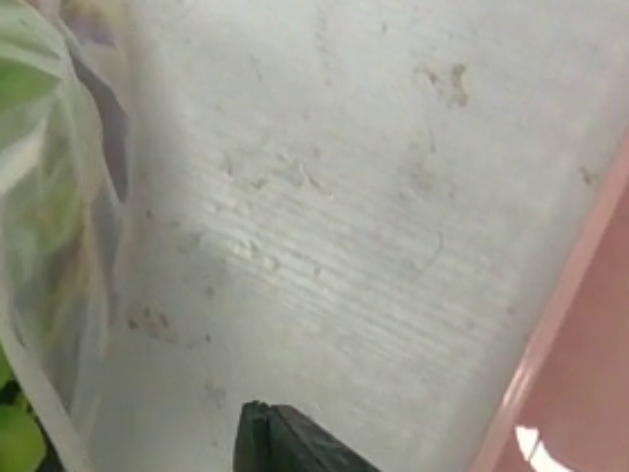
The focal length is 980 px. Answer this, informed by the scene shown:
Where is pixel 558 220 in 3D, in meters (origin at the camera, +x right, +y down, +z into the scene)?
(0.078, -0.004, 0.348)

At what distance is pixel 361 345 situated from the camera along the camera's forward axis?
343 mm

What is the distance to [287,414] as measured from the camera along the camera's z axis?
134 mm

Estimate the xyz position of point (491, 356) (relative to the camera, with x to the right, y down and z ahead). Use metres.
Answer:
(0.056, 0.041, 0.340)

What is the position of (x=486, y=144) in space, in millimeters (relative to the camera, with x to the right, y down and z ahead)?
(56, -31, 355)

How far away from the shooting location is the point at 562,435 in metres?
0.333

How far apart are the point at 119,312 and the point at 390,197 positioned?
104 mm

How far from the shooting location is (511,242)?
34.8 centimetres

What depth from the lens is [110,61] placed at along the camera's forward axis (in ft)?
1.199

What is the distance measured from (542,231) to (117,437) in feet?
0.529

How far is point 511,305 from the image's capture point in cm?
34.3

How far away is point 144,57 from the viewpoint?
1.218ft

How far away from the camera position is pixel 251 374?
1.126ft

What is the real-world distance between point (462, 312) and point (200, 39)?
138 mm

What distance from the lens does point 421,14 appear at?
0.366 m
